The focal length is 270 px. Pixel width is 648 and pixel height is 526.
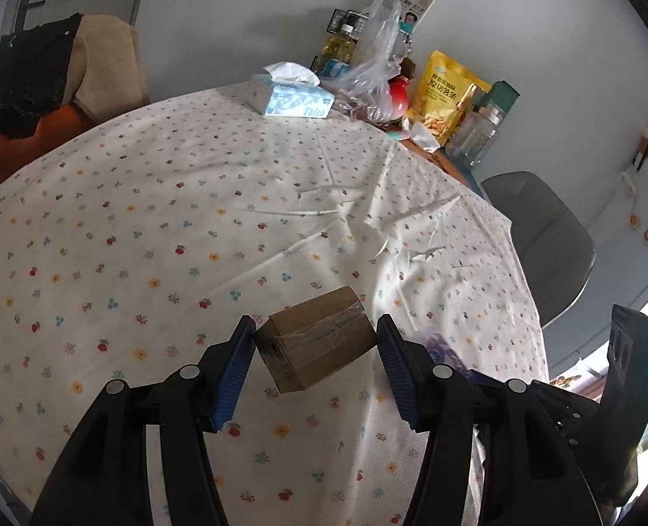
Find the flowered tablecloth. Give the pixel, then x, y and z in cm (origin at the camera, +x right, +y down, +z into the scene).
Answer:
(183, 191), at (-12.5, -6.3, 21.1)

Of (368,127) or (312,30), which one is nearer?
(368,127)

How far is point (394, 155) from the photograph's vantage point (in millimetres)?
482

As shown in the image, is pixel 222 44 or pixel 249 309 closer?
pixel 249 309

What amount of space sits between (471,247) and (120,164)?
463 millimetres

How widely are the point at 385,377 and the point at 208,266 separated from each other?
5.73 inches

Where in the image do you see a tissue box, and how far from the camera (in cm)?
(293, 95), 38.1 cm

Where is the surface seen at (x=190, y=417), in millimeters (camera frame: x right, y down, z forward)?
(-33, 39, 53)

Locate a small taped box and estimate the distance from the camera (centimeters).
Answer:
(317, 345), 9.8 centimeters

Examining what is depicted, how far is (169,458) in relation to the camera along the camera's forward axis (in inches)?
1.54

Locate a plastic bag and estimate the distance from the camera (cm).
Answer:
[376, 61], 51.2 cm

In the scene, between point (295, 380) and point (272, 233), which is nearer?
point (295, 380)

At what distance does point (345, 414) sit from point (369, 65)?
69.2 cm

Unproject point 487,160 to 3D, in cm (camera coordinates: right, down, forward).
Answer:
(65.5, -39.8, 87.2)

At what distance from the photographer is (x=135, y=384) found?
0.352 feet

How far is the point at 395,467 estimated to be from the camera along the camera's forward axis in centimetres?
13.0

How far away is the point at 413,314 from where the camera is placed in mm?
224

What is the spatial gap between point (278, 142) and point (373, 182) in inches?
5.52

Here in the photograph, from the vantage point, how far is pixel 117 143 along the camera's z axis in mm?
214

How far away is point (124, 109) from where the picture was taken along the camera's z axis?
1.106 ft

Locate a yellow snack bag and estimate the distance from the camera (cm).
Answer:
(446, 95), 61.7 cm

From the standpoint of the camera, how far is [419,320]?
0.223 metres
